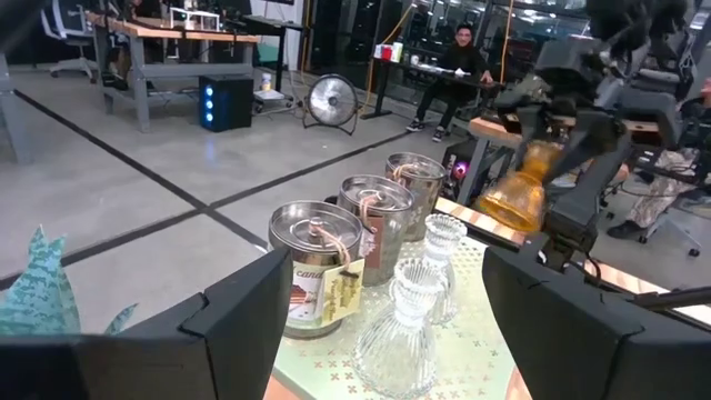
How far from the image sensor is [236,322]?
68 millimetres

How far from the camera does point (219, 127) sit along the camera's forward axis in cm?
360.2

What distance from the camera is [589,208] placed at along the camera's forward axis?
2.004ft

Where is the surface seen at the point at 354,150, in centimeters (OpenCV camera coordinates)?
(-2.9, -54.9, 372.7)

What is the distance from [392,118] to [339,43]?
4.041 ft

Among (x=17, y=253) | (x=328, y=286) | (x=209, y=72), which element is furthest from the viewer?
(x=209, y=72)

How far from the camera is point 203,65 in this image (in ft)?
11.35

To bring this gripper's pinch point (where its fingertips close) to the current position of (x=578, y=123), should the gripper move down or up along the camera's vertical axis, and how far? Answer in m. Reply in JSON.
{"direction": "up", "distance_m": 0.105}

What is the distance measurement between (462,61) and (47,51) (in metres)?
4.62

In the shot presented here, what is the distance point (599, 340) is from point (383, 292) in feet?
1.01

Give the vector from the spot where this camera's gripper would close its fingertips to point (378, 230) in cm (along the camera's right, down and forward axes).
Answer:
(0.8, 0.5, 21.6)

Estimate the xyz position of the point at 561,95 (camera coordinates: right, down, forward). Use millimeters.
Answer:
(230, -123, 403)

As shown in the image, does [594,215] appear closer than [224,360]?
No

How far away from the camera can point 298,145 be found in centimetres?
362.6

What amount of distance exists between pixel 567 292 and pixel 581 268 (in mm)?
702

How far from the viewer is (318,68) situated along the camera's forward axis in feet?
16.45

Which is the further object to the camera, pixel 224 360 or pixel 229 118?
pixel 229 118

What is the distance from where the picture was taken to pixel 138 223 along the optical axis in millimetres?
2052

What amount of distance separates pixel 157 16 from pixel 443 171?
12.221 ft

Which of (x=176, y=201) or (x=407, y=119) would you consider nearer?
(x=176, y=201)

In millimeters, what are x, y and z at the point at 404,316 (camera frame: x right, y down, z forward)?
(34, 81, 258)

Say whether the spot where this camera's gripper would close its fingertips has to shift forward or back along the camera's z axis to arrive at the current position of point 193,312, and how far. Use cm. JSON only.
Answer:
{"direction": "back", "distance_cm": 4.4}

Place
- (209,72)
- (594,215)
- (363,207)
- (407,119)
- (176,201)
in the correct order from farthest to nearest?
(407,119) > (209,72) > (176,201) > (594,215) > (363,207)

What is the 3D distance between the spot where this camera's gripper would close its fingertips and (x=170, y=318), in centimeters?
6.3

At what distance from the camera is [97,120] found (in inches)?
129.67

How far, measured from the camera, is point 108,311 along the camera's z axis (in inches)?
58.26

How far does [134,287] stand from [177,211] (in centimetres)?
69.5
